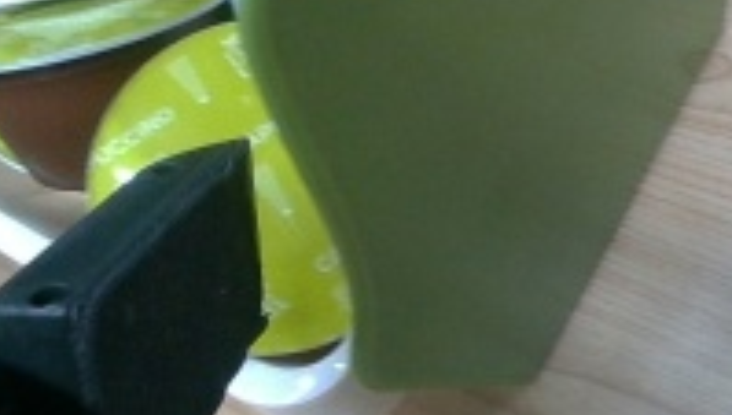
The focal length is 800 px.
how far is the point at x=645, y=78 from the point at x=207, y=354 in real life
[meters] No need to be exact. Around 0.12 m.
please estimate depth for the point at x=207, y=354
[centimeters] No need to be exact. That's 9 cm.
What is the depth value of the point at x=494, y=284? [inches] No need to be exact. About 6 in from the camera.
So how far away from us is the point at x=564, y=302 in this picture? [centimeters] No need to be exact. That's 18 cm.
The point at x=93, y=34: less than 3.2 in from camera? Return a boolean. false
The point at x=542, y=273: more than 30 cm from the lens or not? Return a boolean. false
